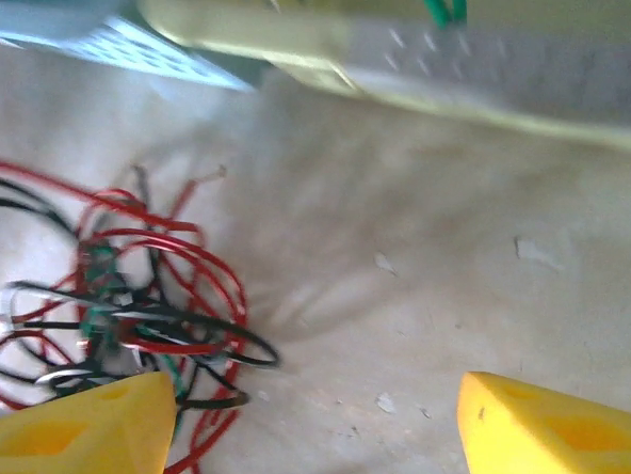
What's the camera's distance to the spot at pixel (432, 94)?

It's about 7.7 cm away.

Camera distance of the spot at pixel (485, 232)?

Depth: 14.9 cm.

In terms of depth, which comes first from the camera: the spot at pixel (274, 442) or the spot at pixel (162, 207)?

The spot at pixel (274, 442) is the nearer one.

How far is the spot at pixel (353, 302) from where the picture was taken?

It's 16.9 cm away.

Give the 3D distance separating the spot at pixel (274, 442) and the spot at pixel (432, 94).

About 16.1 cm.

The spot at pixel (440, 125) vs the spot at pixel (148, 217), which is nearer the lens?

The spot at pixel (440, 125) sits closer.

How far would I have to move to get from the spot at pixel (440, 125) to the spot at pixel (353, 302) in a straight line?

It comes to 7.6 cm.

